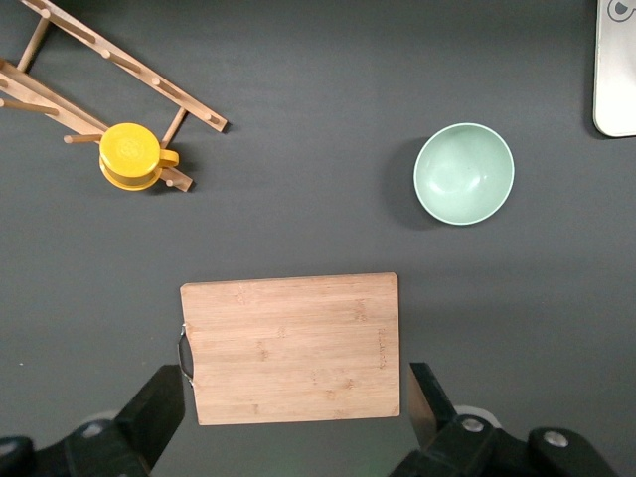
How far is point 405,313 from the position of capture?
60.6 centimetres

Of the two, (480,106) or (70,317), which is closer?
(480,106)

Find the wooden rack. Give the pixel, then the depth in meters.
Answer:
(126, 64), 0.460 meters

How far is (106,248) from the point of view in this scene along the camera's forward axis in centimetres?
58.9

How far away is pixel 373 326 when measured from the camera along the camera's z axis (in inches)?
23.44

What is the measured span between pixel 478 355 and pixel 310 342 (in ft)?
0.892

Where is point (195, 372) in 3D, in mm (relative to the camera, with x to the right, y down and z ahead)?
(-201, 207, 613)

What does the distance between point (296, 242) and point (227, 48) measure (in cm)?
29.4

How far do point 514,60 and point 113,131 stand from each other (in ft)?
1.770

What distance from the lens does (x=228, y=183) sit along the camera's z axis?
22.48 inches

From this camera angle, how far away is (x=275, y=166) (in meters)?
0.567

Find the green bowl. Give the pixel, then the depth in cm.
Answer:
(463,172), 55.5 cm

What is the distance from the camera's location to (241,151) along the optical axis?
1.846 ft

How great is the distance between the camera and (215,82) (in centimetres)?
54.6

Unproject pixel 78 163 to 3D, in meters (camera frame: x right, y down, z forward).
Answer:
(-0.360, -0.118, 0.566)

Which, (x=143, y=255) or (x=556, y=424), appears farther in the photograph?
(x=556, y=424)

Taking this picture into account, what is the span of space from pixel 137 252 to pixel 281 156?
10.51 inches

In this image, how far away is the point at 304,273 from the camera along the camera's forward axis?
59.5cm

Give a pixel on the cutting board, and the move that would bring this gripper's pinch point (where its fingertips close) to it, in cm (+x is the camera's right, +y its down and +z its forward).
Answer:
(294, 348), offset (-3.1, 10.3, 43.9)

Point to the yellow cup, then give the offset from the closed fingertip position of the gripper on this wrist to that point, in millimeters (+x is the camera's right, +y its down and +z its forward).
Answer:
[130, 155], offset (-218, -167, 295)

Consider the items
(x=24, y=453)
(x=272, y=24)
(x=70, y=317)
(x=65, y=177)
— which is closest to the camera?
(x=24, y=453)
